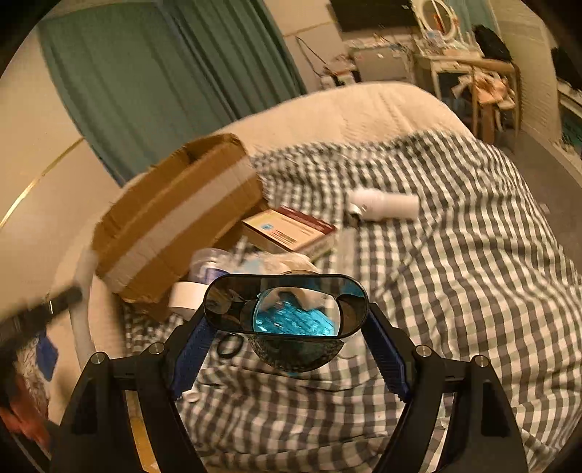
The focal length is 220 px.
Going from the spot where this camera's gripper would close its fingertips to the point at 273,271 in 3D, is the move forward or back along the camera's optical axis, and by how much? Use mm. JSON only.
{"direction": "forward", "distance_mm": 89}

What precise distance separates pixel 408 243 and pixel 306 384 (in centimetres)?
19.3

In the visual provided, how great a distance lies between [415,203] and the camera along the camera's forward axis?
0.819ft

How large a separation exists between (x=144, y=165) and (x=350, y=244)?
146.9 cm

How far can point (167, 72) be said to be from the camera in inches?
51.75

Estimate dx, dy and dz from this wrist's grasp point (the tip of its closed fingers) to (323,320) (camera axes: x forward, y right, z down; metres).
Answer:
(0.089, 0.032, 0.042)

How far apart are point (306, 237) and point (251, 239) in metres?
0.088

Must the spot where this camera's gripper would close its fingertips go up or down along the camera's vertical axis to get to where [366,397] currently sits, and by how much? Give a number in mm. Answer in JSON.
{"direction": "down", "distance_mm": 91}

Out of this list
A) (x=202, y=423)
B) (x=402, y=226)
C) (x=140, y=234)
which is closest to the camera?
(x=202, y=423)

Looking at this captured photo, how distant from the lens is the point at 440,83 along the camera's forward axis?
1.121m

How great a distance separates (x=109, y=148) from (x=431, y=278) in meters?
1.565

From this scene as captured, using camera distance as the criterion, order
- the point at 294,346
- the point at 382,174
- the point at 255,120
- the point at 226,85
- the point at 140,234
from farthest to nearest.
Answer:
the point at 226,85
the point at 255,120
the point at 382,174
the point at 140,234
the point at 294,346

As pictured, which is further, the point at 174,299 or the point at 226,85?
the point at 226,85

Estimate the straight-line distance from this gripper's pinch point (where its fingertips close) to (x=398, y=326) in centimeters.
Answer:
11.8

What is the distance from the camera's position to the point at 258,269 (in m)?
0.275

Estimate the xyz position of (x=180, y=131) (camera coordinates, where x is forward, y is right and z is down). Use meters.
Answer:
(1.492, -0.897, -0.917)

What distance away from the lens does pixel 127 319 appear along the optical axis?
291 millimetres

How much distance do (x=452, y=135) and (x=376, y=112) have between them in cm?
18.1

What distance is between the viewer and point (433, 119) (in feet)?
1.030

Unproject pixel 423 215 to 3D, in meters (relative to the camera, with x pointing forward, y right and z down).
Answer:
(0.260, 0.177, -0.039)

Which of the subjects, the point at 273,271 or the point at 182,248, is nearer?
the point at 273,271

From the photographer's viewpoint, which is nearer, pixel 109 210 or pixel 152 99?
pixel 109 210

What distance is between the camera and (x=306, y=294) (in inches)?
8.81

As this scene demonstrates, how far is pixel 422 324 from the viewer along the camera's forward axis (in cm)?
16.8

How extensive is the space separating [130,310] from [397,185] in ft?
1.586

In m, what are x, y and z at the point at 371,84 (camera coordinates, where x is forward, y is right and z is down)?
(0.455, 0.214, -0.421)

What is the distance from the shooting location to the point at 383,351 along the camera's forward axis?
0.078 meters
